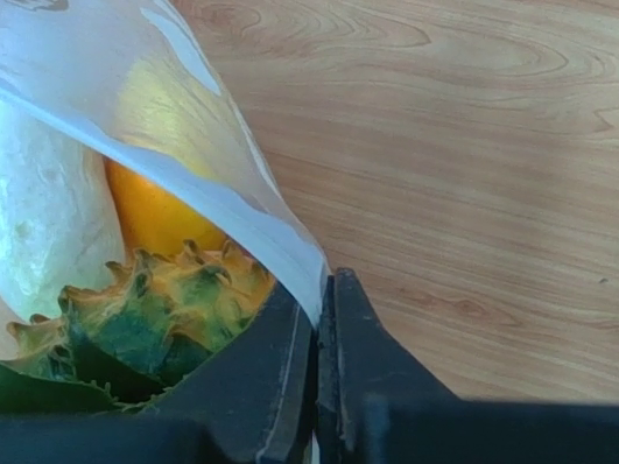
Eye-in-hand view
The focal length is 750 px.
- Is pixel (x=309, y=153) more in the foreground than pixel (x=278, y=413)?
- Nope.
- Does pixel (x=435, y=27) lie beyond 800 millimetres of the camera?
- Nope.
- Give me the depth of pixel (x=346, y=378). Answer in millimetres.
- 91 millimetres.
- Tell me the distance between pixel (x=278, y=413) and pixel (x=309, y=153). Answer in millimetres.
- 283 millimetres.
- Pixel (x=381, y=41) — depth? Answer in millimetres.
- 353 millimetres.
- Has pixel (x=520, y=222) got more than 400 millimetres of space between it and the camera?
- Nope.
